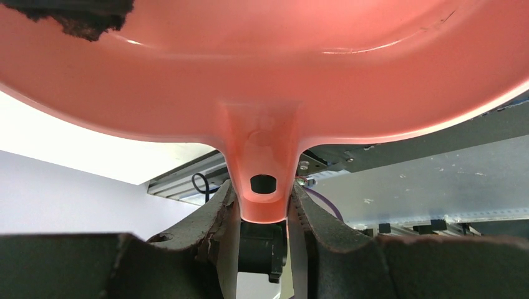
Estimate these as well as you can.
the pink dustpan separation from fingertips	0.07 meters
